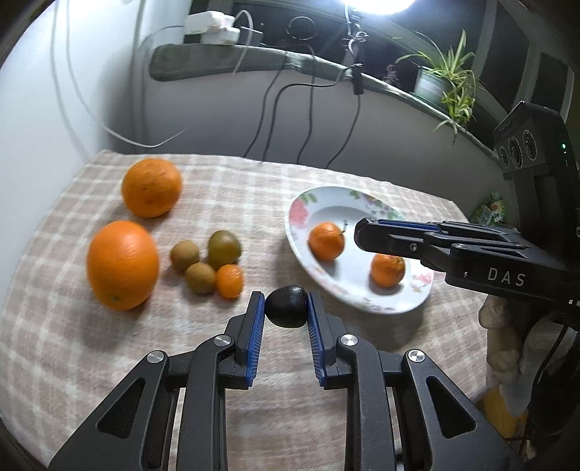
| pixel (x=307, y=386) camera depth (cm) | 13.8 |
| pixel (x=342, y=78) depth value (cm) | 35.9 |
| depth of pixel (x=299, y=246) (cm) | 19.8 |
| viewer distance to pixel (x=246, y=413) (cm) | 11.5 |
| spatial distance pixel (x=342, y=78) to pixel (x=299, y=246) (cm) | 38.9 |
| lens-to-pixel (x=142, y=146) distance (cm) | 42.8 |
| shallower of pixel (x=113, y=333) and pixel (x=447, y=336) | pixel (x=113, y=333) |
| pixel (x=142, y=146) to pixel (x=246, y=413) dist (cm) | 56.8 |
